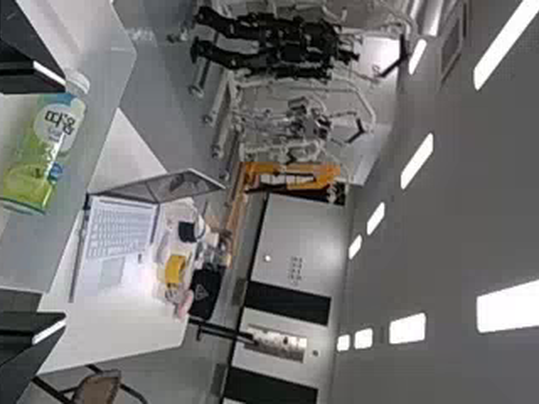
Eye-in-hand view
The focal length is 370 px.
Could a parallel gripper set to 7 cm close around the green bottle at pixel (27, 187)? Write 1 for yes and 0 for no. 1
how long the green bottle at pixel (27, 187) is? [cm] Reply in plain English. Along its longest axis, the green bottle at pixel (27, 187) measures 19.0 cm.
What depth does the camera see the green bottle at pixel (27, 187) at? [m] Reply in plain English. Relative to the camera, the green bottle at pixel (27, 187) sits at a depth of 0.403 m.
